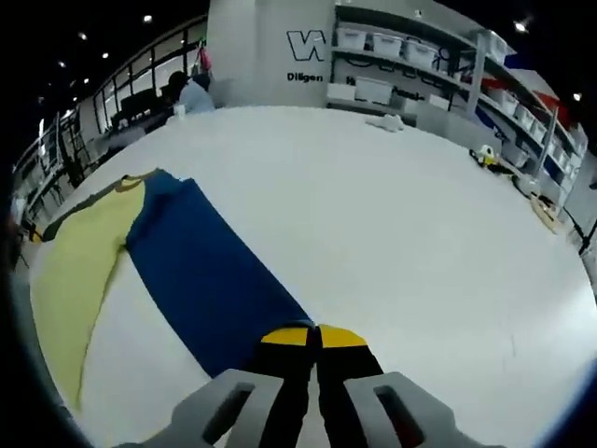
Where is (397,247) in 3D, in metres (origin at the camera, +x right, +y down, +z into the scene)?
(0.097, 0.015, 0.201)

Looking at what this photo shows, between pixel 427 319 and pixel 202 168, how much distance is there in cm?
39.8

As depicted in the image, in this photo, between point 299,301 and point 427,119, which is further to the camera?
point 427,119

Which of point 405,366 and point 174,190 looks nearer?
point 405,366

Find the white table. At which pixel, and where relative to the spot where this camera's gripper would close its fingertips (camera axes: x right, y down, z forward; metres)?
(392,224), offset (0.090, -0.067, 0.101)

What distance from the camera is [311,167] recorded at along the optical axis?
0.32m

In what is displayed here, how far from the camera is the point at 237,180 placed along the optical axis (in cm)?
28.0

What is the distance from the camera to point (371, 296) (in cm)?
16.0

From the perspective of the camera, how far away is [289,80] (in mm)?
1924

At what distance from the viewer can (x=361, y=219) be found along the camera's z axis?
0.755 feet

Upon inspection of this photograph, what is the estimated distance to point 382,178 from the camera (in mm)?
311

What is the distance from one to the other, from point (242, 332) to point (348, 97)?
2.02 metres

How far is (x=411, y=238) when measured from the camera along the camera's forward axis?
0.21m

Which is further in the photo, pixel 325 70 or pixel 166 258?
pixel 325 70

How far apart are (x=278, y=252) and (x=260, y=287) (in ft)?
0.17

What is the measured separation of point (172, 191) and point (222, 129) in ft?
1.24

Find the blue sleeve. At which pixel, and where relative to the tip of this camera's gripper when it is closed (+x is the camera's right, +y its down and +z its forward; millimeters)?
(210, 275), offset (-97, -19, 26)

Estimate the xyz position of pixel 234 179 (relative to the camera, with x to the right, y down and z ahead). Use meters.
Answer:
(-0.115, -0.084, 0.281)

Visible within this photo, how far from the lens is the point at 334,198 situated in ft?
0.85
